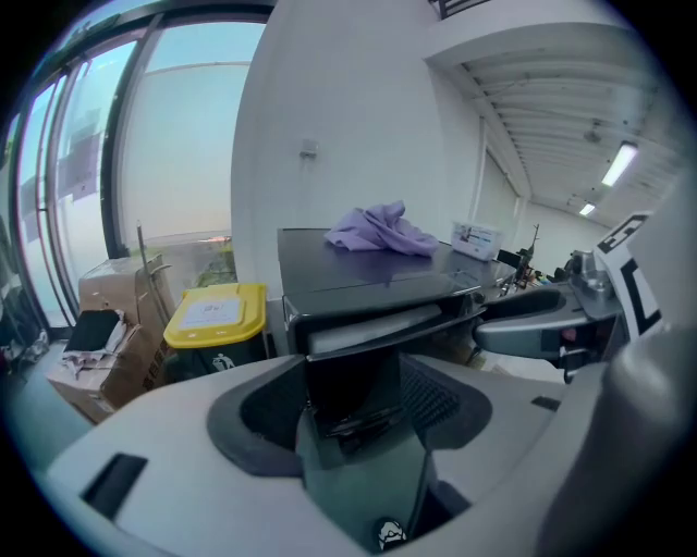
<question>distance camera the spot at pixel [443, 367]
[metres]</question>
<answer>0.066 metres</answer>
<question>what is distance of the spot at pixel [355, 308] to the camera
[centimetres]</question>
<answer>13.5 centimetres</answer>
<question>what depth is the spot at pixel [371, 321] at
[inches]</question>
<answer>6.0 inches</answer>
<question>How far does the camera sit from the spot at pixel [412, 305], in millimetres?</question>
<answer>157 millimetres</answer>
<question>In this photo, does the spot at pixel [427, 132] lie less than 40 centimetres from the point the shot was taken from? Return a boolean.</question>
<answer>false</answer>
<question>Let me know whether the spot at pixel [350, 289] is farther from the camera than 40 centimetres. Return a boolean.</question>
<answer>false</answer>
